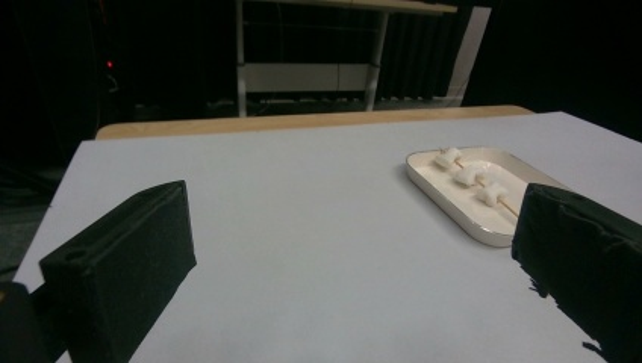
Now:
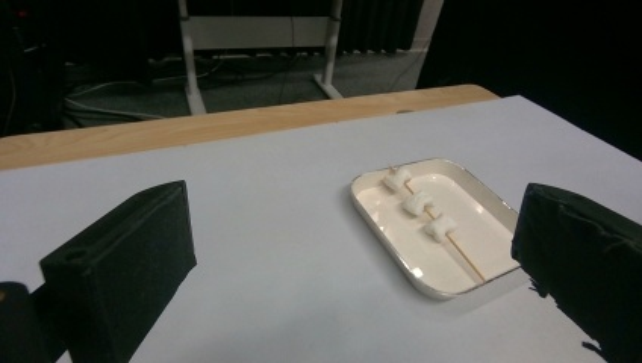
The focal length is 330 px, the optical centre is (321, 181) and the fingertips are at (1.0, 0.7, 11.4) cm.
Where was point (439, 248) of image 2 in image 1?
[492, 211]
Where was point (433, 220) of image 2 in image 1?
[485, 187]
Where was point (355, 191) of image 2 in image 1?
[410, 164]
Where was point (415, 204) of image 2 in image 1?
[467, 174]
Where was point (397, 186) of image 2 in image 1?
[448, 162]
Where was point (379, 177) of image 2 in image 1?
[431, 157]
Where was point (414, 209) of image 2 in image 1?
[465, 179]
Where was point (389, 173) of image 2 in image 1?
[440, 153]
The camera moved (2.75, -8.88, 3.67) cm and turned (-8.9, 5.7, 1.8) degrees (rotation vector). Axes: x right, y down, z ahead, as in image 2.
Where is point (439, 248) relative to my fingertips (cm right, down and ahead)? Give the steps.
In image 1: (492, 211)
Lens distortion: small
With the camera's turn undone = (492, 211) rotated by (8.9, -5.7, -1.8) degrees = (452, 155)
Shift in y = 155 - 248 = -93 px
Pixels from centre = 155 - 181 = -26 px
Depth = (focal length × move down - pixels from centre × move ahead) / shift = (330 × (-8.88) - (-26) × 3.67) / (-93) = (-2930.4 - (-95.42)) / (-93) = -2834.98 / (-93) = 30.5 cm
Right of the camera = (x - centre x) × depth / focal length = (439 - 321) × 30.5 / 330 = 10.9 cm
Down from the camera = (y - centre y) × depth / focal length = (248 - 181) × 30.5 / 330 = 6.2 cm
Offset = (right, down, depth) - fingertips = (10.9, 6.2, 30.5) - (1.0, 0.7, 11.4) = (9.9, 5.5, 19.1) cm
Between the fingers? no
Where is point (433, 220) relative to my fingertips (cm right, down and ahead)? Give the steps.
In image 1: (485, 187)
Lens distortion: small
With the camera's turn undone = (485, 187) rotated by (8.9, -5.7, -1.8) degrees = (447, 132)
Shift in y = 132 - 220 = -88 px
Pixels from centre = 132 - 181 = -49 px
Depth = (focal length × move down - pixels from centre × move ahead) / shift = (330 × (-8.88) - (-49) × 3.67) / (-88) = (-2930.4 - (-179.83)) / (-88) = -2750.57 / (-88) = 31.3 cm
Right of the camera = (x - centre x) × depth / focal length = (433 - 321) × 31.3 / 330 = 10.6 cm
Down from the camera = (y - centre y) × depth / focal length = (220 - 181) × 31.3 / 330 = 3.7 cm
Offset = (right, down, depth) - fingertips = (10.6, 3.7, 31.3) - (1.0, 0.7, 11.4) = (9.6, 3.0, 19.9) cm
Between the fingers? no
